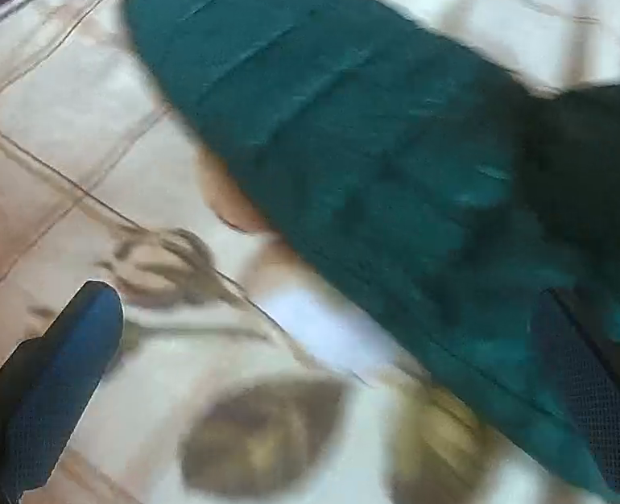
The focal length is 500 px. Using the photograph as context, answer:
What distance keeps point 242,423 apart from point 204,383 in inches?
0.82

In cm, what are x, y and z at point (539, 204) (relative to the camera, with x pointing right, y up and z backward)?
(8.9, 1.6, -17.8)

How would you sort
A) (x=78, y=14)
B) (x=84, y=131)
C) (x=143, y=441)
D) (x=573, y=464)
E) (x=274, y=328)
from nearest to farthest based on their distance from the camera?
1. (x=573, y=464)
2. (x=143, y=441)
3. (x=274, y=328)
4. (x=84, y=131)
5. (x=78, y=14)

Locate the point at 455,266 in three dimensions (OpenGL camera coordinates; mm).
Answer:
(52, -6, -173)

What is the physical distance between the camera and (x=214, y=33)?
0.783 ft

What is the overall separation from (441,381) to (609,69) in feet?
0.805

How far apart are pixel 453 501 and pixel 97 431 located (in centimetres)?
13.2

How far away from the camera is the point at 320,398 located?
0.180 metres

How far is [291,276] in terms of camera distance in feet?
0.667

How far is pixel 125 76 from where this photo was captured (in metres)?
0.257

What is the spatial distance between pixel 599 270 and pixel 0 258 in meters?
0.249

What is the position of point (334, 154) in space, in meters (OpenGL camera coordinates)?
(0.010, 0.040, -0.203)

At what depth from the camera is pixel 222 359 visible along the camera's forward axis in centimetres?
18.6

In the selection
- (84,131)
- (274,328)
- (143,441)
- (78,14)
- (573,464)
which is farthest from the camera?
(78,14)

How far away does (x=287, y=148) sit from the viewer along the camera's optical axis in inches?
8.14

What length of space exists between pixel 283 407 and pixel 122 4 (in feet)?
0.823

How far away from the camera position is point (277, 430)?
6.83 inches

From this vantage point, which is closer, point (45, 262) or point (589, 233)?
point (589, 233)

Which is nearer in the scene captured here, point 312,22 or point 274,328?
point 274,328

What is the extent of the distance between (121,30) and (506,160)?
0.240 metres

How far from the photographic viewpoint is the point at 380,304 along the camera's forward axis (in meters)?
0.176

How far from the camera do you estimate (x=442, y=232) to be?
18.0 centimetres

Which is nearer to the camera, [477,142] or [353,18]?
[477,142]
